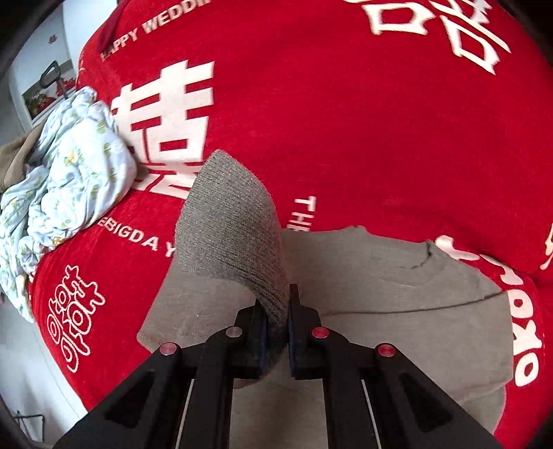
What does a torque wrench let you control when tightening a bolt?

How much turning force is applied

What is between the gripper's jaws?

Part of a grey knitted garment

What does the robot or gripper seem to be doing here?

It seems to be folding or handling a piece of clothing.

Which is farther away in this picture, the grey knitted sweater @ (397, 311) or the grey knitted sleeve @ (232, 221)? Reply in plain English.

The grey knitted sweater, by depth.

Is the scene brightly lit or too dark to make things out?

The scene is well lit and things are easy to make out.

